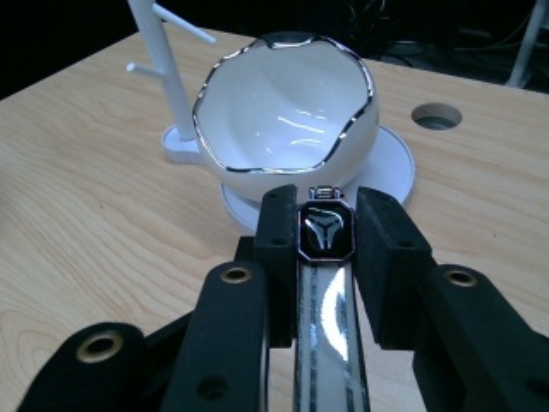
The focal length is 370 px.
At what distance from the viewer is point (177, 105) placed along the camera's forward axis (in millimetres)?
358

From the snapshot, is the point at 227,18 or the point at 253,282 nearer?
the point at 253,282

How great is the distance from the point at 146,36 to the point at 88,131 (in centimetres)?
19.1

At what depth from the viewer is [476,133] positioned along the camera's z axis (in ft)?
1.130

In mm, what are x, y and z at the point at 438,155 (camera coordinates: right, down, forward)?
(150, -46, 331)

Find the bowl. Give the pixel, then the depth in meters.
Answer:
[289,112], 0.336 meters

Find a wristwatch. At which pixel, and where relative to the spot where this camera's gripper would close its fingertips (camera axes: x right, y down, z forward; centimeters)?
[325, 234], offset (-0.2, 0.1, -1.3)

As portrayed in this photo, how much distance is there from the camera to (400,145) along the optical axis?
1.080 ft

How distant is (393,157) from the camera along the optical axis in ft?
1.047

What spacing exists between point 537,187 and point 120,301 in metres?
0.335

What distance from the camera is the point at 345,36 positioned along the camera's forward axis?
5.396 ft

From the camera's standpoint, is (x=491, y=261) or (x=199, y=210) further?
(x=199, y=210)

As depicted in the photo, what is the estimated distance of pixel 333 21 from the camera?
5.031 ft

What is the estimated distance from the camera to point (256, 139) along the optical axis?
0.319m

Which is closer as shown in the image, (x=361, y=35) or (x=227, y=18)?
(x=227, y=18)

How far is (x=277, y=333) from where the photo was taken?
84 millimetres

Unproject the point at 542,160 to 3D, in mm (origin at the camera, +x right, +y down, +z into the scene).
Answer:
(232, -39, 306)

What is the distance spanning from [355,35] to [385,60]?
0.647 feet

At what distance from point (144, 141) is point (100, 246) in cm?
14.6
